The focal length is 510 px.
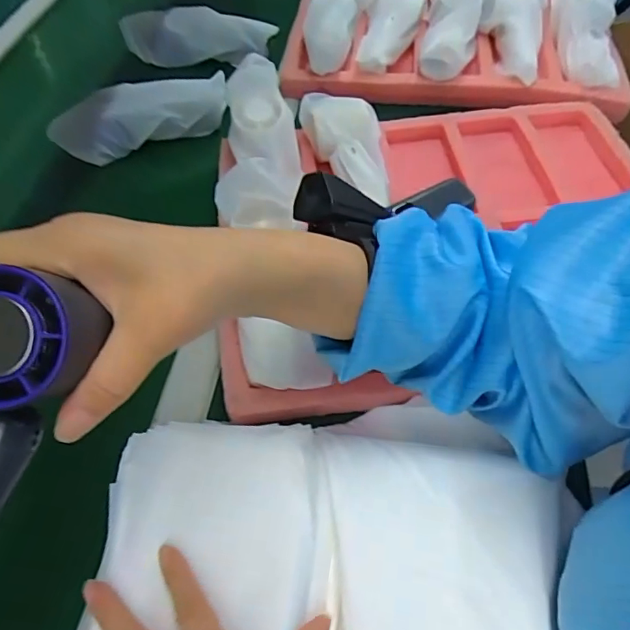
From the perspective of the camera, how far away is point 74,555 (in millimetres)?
604

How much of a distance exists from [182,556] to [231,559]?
31 millimetres

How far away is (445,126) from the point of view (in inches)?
22.06

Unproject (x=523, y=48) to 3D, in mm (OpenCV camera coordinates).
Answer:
(255, -325, 617)

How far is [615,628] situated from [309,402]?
0.724 ft

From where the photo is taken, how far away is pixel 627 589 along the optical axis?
0.24 meters

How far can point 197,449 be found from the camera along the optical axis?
1.069 feet

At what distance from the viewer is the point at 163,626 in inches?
10.63

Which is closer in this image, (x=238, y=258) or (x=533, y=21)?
(x=238, y=258)

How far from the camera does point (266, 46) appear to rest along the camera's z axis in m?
0.67

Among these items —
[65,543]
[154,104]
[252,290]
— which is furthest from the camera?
[65,543]

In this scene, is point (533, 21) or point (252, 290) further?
point (533, 21)

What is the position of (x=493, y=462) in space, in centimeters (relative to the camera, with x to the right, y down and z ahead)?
(12.1, 10.0, 34.4)

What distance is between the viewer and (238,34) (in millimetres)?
649

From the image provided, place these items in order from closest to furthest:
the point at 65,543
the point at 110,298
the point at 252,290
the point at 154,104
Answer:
the point at 110,298 < the point at 252,290 < the point at 154,104 < the point at 65,543

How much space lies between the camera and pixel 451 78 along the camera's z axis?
0.59 meters

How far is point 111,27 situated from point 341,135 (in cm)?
101.5

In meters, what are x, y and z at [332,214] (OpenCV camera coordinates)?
(0.010, -0.060, 0.301)

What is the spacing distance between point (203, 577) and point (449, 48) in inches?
22.47

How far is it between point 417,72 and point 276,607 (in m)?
0.57

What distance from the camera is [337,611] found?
29.9cm

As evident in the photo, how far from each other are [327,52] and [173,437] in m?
0.48

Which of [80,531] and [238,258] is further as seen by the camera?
[80,531]
